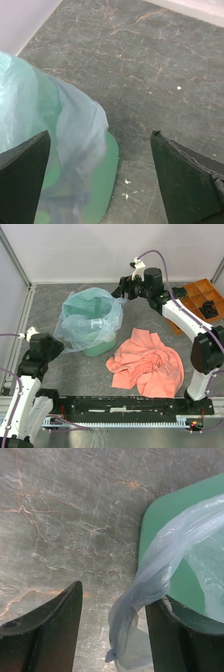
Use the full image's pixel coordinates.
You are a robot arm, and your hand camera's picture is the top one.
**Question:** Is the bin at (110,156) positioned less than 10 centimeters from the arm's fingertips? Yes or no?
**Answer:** no

